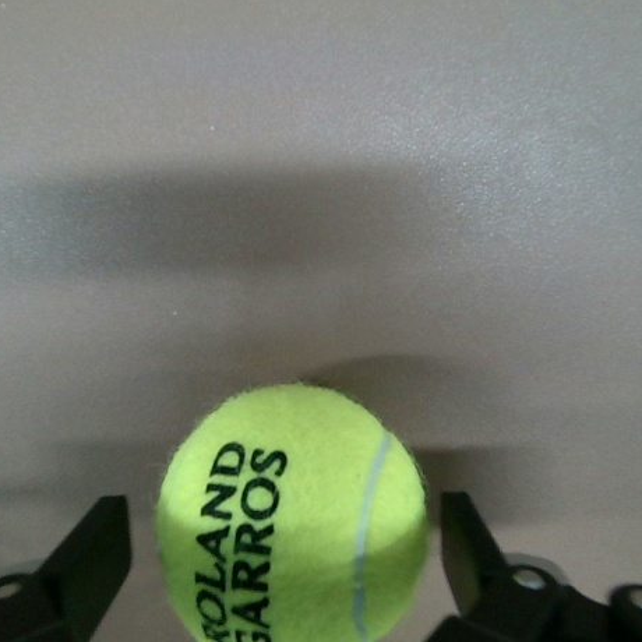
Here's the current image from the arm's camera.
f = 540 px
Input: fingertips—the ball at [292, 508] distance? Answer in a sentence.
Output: The gap from the gripper tips to the ball at [292, 508] is around 5.7 cm.
